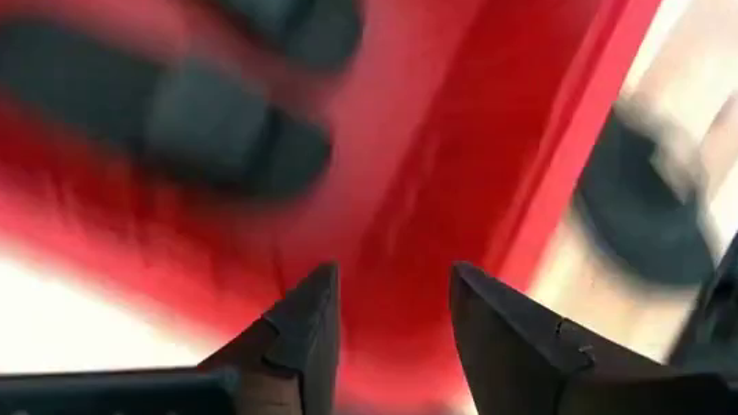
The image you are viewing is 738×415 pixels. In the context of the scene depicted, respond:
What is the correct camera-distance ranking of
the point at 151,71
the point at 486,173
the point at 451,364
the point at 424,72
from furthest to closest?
the point at 424,72 > the point at 151,71 > the point at 486,173 > the point at 451,364

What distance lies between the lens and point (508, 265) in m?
0.204

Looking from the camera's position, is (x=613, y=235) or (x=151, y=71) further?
(x=613, y=235)

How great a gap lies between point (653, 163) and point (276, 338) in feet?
1.576

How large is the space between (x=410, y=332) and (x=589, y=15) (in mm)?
184

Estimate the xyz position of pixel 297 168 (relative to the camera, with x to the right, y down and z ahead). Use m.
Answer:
(-0.059, -0.031, 0.362)

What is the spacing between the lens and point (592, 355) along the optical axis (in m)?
0.065

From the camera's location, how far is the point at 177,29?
34.9 centimetres

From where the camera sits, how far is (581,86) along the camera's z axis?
0.213 m

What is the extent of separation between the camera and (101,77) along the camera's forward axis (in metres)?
0.317

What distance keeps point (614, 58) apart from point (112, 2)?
0.353 m

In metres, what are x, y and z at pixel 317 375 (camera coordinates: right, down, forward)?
(-0.008, 0.027, 0.071)

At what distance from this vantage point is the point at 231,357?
62 millimetres

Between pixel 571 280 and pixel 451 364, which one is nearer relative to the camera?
pixel 451 364

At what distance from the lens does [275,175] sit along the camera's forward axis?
1.172 ft

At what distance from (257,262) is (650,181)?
37.9 centimetres

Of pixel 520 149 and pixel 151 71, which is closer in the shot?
pixel 520 149

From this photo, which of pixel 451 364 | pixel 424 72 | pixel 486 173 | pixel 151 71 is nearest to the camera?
pixel 451 364

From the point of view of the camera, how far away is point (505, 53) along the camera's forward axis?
1.000 ft

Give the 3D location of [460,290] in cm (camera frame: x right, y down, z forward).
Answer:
(2.0, 1.8, 9.8)

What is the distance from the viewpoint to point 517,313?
0.078m

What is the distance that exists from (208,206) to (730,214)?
1.760 ft

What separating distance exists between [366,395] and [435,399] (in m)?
0.031
